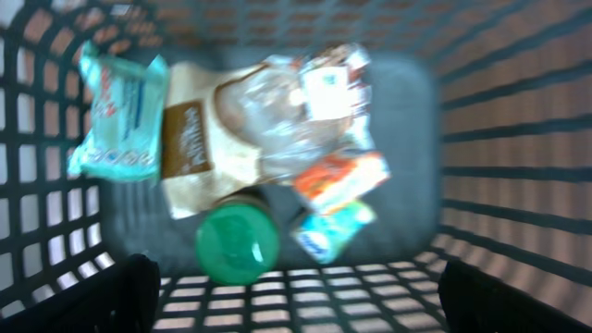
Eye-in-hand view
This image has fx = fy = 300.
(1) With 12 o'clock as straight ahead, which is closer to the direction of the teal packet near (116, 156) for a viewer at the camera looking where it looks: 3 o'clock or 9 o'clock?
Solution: 9 o'clock
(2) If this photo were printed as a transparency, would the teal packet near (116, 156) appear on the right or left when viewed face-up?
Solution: left
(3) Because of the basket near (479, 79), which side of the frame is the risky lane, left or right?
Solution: right
